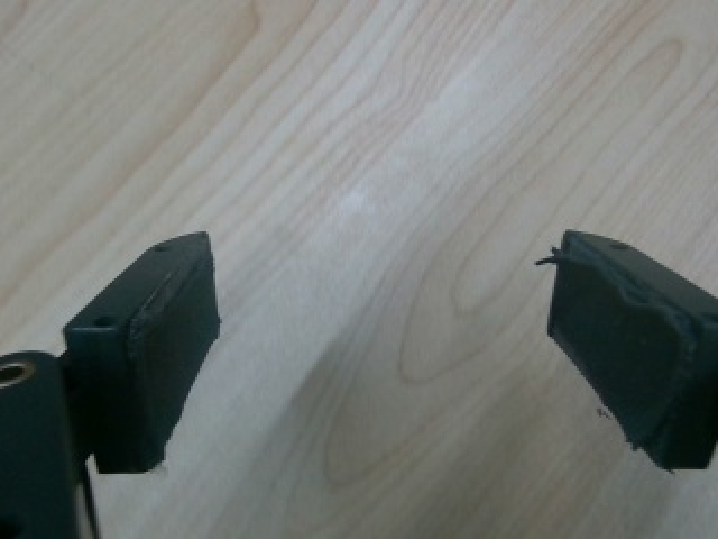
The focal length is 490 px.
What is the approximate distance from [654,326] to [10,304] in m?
0.17

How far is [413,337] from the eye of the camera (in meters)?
0.12

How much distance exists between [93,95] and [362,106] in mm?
102

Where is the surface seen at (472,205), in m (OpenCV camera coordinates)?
(0.031, -0.018, 0.134)

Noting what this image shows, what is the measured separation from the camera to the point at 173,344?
0.268 feet

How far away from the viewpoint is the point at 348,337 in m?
0.13

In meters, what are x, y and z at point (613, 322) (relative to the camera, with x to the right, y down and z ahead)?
(0.043, 0.009, 0.083)

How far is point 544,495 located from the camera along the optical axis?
0.350ft

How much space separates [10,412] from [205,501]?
7.0 cm

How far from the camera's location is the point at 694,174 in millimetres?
127

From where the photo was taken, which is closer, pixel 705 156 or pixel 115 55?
pixel 705 156

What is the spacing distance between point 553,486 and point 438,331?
0.04 metres

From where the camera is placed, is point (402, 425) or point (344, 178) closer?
point (402, 425)

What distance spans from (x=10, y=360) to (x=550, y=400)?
0.11 metres

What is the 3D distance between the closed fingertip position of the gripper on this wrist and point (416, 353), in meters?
0.02

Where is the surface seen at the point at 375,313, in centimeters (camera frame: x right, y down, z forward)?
(0.4, 1.1, 12.8)

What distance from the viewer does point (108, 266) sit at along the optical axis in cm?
14.8

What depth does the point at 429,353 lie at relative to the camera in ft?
0.40

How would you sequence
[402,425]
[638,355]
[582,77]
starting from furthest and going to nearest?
[582,77] > [402,425] > [638,355]

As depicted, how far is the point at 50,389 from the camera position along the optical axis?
6.4 centimetres

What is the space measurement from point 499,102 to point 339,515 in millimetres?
121

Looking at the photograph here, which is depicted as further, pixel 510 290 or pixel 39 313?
pixel 39 313

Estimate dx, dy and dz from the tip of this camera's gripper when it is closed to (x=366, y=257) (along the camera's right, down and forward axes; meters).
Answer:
(-0.006, -0.005, 0.022)

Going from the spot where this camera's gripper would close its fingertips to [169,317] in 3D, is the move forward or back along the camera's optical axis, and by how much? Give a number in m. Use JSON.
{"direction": "back", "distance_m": 0.032}

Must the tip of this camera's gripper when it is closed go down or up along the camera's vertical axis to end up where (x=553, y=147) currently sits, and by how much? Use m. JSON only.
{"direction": "up", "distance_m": 0.036}

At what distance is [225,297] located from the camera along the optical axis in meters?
0.14

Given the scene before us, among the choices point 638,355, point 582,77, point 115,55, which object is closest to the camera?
point 638,355
